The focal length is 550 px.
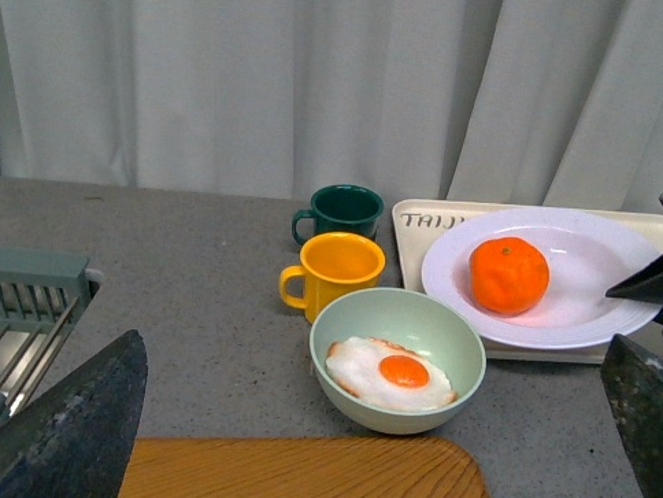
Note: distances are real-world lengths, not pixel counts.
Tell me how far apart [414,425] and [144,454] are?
0.189m

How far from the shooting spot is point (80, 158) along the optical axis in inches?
27.69

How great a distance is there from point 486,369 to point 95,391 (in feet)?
1.486

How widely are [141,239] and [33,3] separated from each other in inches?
11.05

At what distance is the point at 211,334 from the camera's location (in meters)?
0.498

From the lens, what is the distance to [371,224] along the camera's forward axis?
22.24 inches

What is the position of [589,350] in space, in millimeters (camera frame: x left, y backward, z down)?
(-238, -507, 94)

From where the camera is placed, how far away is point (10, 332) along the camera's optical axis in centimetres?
57.2

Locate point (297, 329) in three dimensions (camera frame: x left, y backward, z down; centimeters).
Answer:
(3.1, -51.1, 7.5)

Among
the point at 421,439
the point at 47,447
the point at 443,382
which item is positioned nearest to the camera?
the point at 47,447

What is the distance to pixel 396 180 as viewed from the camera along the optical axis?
0.699 meters

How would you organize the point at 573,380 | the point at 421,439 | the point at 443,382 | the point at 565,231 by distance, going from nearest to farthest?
1. the point at 421,439
2. the point at 443,382
3. the point at 573,380
4. the point at 565,231

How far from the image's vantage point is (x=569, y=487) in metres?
0.390

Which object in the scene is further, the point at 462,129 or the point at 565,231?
the point at 462,129

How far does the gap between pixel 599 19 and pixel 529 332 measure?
1.169 feet

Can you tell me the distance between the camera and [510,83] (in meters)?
0.611

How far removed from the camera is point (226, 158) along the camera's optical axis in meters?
0.692

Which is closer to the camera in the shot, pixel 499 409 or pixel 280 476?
pixel 280 476

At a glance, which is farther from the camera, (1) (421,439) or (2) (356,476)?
(1) (421,439)

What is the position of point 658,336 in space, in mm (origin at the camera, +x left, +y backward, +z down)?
(-318, -534, 85)

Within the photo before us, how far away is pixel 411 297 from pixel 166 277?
0.260 metres

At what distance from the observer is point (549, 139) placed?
2.201ft

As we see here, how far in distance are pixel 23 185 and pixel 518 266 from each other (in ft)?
2.066
